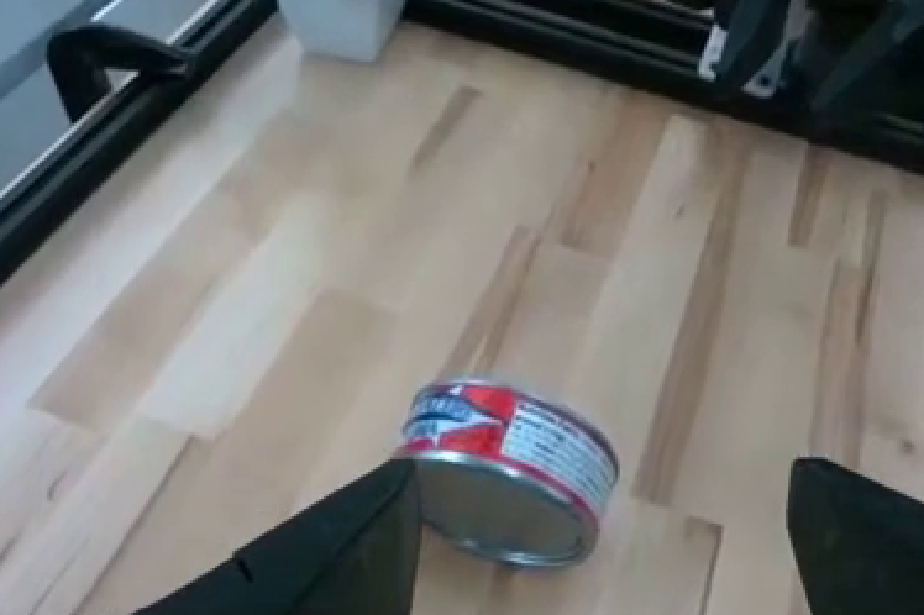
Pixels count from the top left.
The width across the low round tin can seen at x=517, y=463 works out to 7.5 cm.
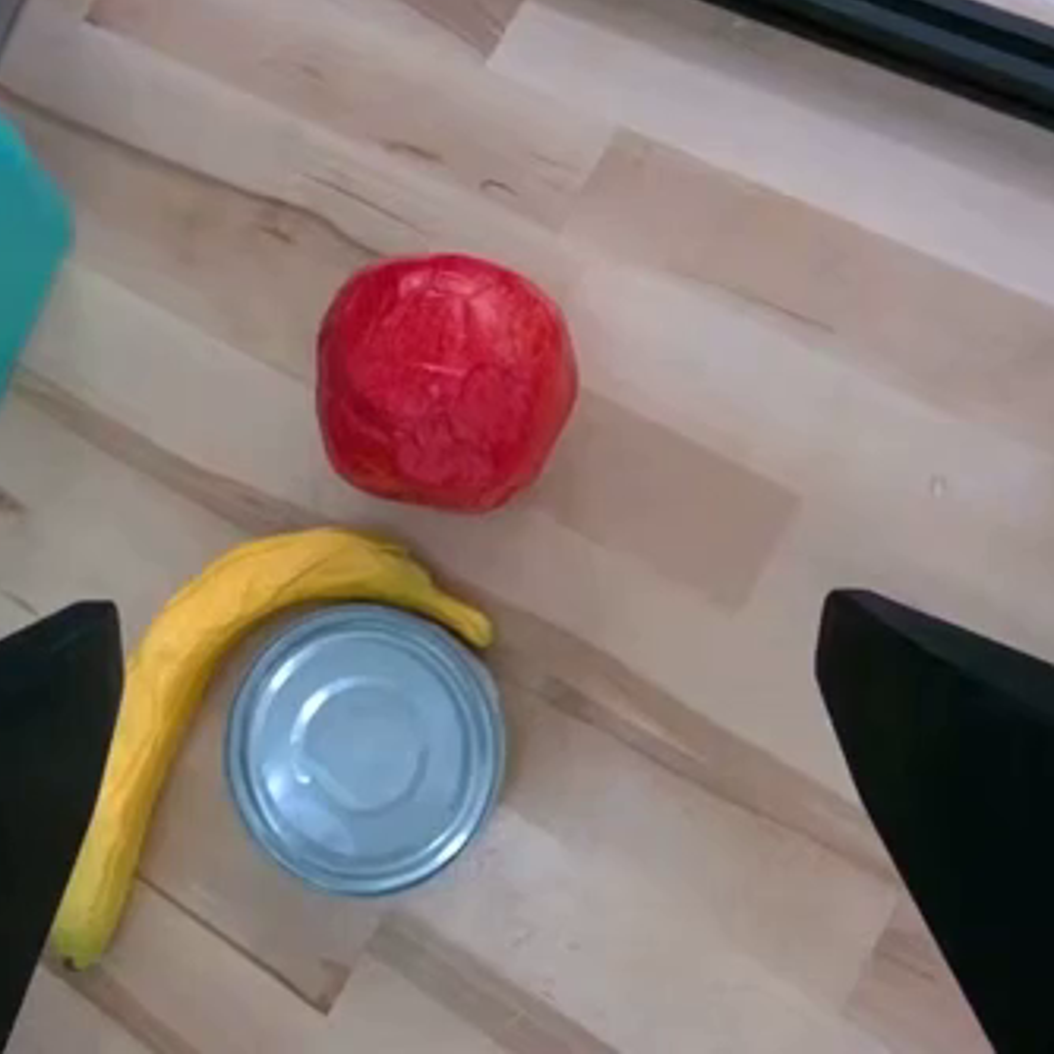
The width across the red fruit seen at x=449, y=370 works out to 7.2 cm.
